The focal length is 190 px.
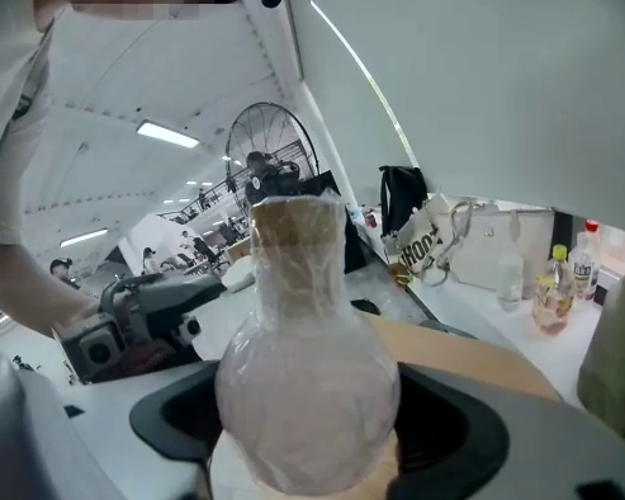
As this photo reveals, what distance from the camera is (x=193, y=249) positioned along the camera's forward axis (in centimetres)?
473.7

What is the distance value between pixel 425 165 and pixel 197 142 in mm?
3448

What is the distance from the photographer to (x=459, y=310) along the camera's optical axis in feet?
1.808

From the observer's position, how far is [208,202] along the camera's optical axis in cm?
456.2

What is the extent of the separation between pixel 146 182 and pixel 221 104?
233.1 cm

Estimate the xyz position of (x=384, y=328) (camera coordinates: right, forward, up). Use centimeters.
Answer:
(19.8, 47.8, -21.0)

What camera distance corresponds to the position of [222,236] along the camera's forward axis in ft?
15.607

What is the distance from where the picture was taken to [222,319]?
259.1 cm

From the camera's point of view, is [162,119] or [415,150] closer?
[415,150]

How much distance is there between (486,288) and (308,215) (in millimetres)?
714

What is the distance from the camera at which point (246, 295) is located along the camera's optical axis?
3.114m

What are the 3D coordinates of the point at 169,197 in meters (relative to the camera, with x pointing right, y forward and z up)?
(-3.725, 4.335, 1.451)

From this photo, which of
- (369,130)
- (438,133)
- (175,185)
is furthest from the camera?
(175,185)

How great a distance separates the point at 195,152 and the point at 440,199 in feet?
14.927

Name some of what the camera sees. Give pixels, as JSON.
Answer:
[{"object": "container", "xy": [307, 383]}]

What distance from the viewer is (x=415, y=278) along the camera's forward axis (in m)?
0.818

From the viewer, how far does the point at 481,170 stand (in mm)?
526

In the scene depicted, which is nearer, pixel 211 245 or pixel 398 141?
pixel 398 141
